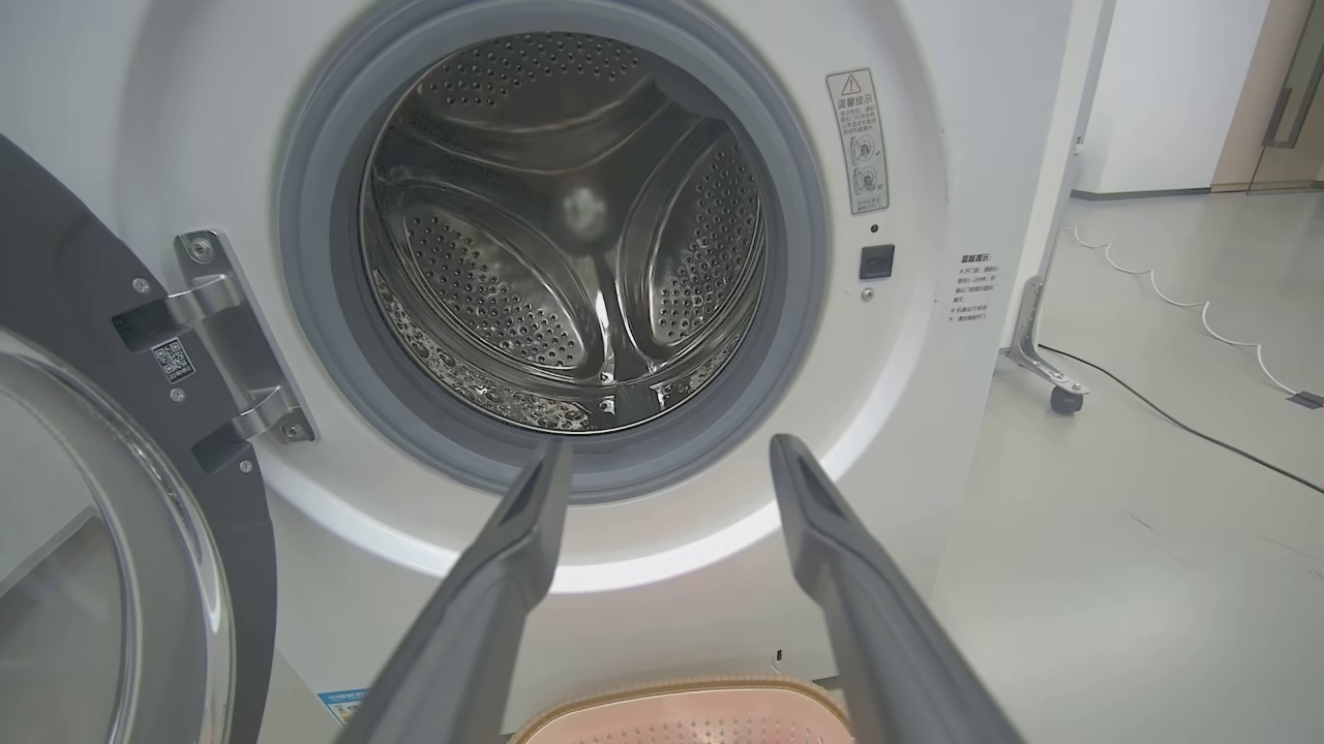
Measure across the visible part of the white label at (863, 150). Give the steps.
Physical size: about 7.9 cm
Endpoints: (848, 71), (875, 210)
Apparent size = sqrt((875 - 848)^2 + (210 - 71)^2) = 142 px
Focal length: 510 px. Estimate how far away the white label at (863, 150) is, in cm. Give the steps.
Depth = focal length * physical size / apparent size = 510 * 7.9 / 142 = 28.4 cm
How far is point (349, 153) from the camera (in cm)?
26.7
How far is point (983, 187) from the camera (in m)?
0.298
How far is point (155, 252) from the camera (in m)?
0.262
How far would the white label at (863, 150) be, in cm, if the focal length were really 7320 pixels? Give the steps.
Depth = focal length * physical size / apparent size = 7320 * 7.9 / 142 = 407.2 cm
